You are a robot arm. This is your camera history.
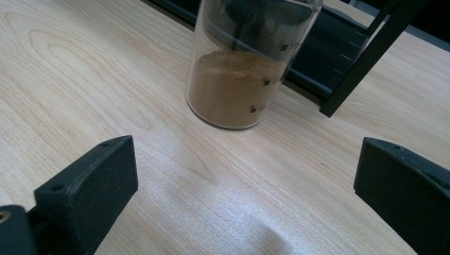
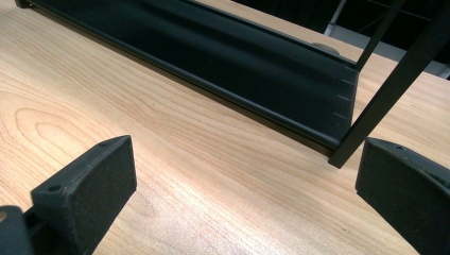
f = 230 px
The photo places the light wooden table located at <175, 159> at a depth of 0.109 m.
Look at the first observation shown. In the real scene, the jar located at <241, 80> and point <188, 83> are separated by 0.031 m, point to point.
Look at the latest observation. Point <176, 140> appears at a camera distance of 0.118 m.
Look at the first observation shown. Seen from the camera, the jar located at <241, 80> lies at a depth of 0.087 m.
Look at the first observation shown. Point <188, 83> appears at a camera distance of 0.107 m.
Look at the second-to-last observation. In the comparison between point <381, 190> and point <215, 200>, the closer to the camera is point <381, 190>.
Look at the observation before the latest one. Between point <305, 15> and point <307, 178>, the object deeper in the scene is point <307, 178>.
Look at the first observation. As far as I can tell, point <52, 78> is 0.103 m from the camera.
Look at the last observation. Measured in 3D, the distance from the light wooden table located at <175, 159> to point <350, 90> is 0.142 m.
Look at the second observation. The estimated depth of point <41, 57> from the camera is 0.147 m.
